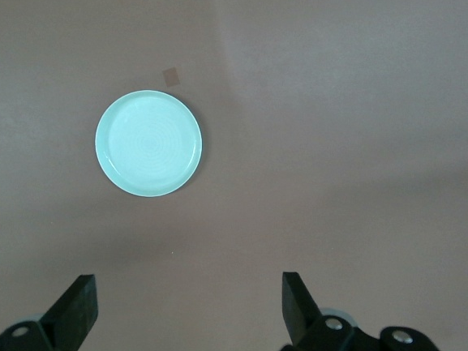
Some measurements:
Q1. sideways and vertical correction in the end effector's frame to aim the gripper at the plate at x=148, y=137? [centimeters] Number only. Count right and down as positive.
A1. [-10.2, -6.9]

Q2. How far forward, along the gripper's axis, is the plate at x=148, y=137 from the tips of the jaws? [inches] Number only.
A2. 15.8

